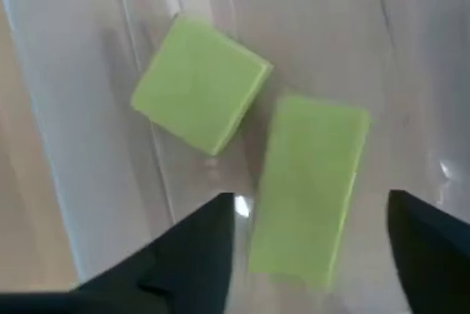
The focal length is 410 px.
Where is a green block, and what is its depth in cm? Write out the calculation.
Pixel: (203, 79)
Edges: (171, 132), (227, 37)
Size in pixels = sqrt((227 - 171)^2 + (132 - 37)^2) = 110 px
Real size: about 3.2 cm
Distance = focal length * real size / size in pixels = 410 * 3.2 / 110 = 11.9 cm
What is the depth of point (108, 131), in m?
0.155
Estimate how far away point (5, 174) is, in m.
0.158
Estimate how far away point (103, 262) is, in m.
0.164
